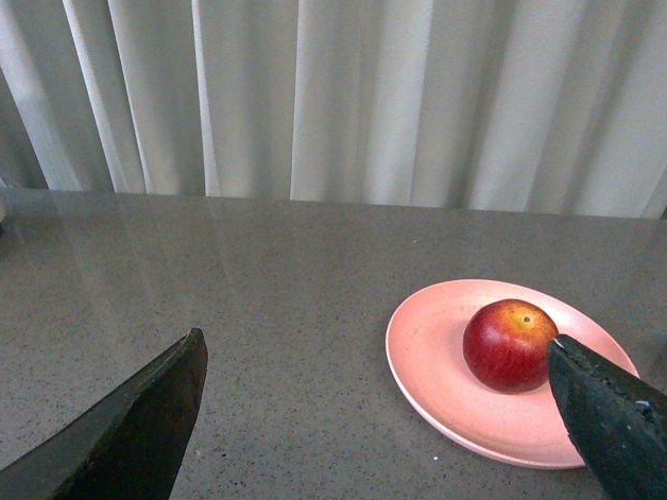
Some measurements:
What's the camera depth reading for the spot at (x=166, y=404) (m)?
0.080
Check: the spot at (x=65, y=259) nearer than 0.8 m to camera? Write 1 for yes and 0 for no.
1
Which has the larger depth value, the spot at (x=385, y=352) or the spot at (x=55, y=101)?
spot at (x=55, y=101)
Tell me how far into the scene the spot at (x=617, y=412) sits, measured from the camera. Use m.
0.077
The spot at (x=55, y=101) is how far from the spot at (x=617, y=412) (m)?
0.844
